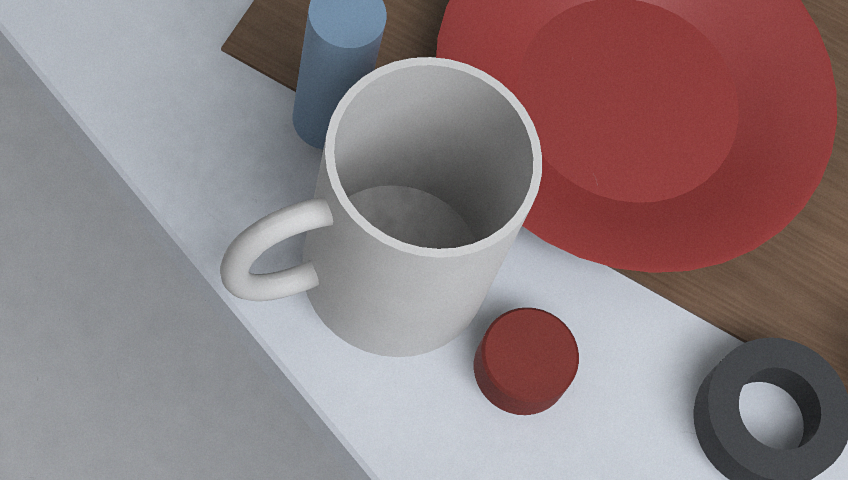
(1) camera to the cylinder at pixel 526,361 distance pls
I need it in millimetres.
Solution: 624 mm
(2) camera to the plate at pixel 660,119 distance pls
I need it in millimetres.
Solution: 685 mm
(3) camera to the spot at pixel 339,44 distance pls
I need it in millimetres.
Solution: 585 mm
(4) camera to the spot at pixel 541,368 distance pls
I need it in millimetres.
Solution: 624 mm
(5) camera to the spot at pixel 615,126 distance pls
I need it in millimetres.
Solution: 681 mm
